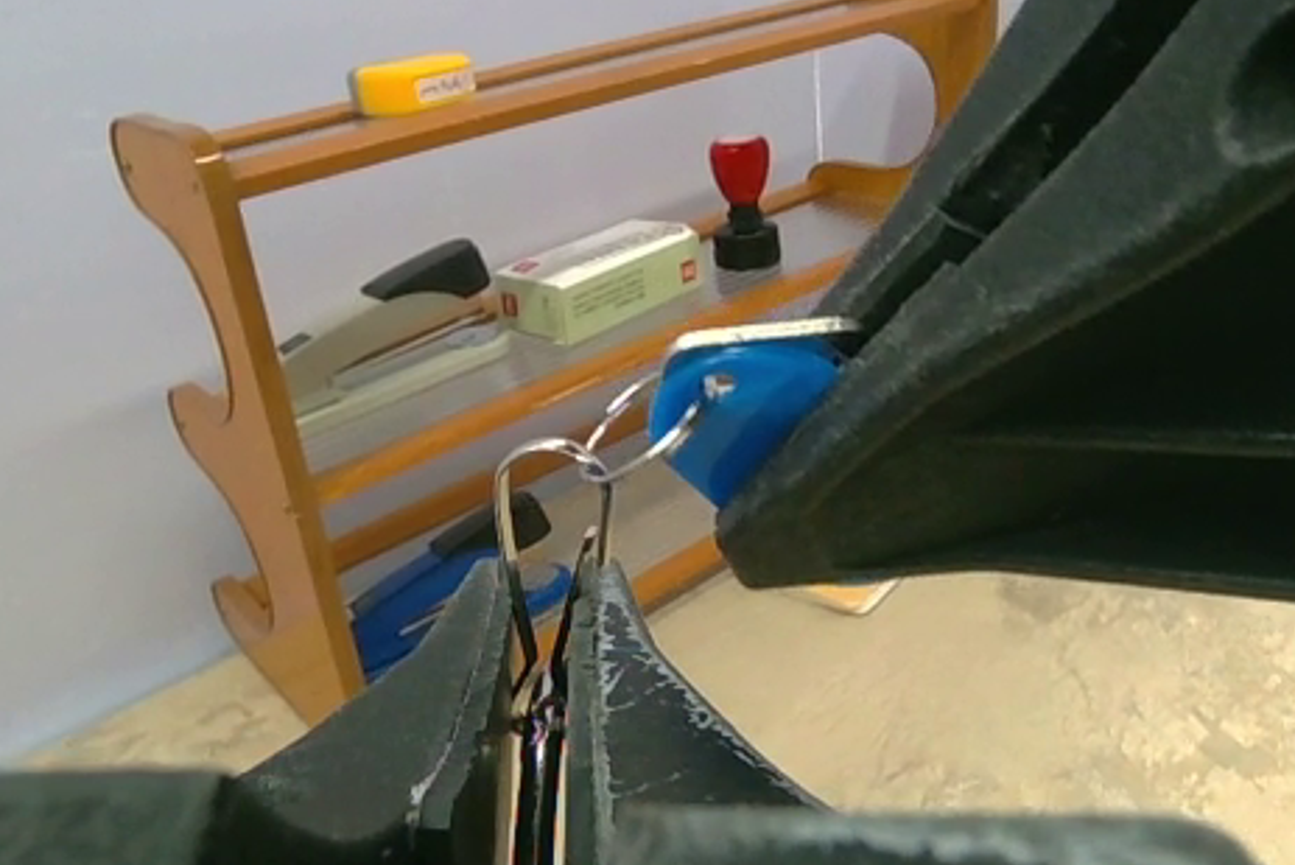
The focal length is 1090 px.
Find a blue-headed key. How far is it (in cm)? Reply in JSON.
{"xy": [750, 379], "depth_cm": 11.0}
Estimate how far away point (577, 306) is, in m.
0.57
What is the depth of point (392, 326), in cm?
54.0
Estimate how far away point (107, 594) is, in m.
0.61
